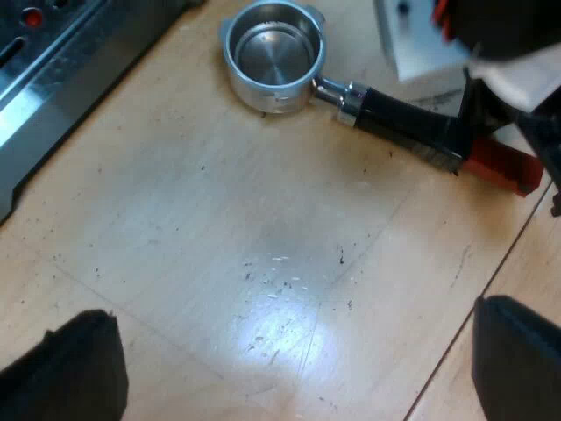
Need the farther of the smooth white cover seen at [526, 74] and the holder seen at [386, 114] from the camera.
The holder is the farther one.
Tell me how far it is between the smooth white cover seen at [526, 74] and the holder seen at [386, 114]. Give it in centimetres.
Straight line: 12.0 centimetres.
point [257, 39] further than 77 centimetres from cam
No
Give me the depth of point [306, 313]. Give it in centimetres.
About 30.9 centimetres from the camera.
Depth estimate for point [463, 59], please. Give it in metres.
Maybe 0.194 metres.
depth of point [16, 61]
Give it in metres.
Close to 0.266 metres.
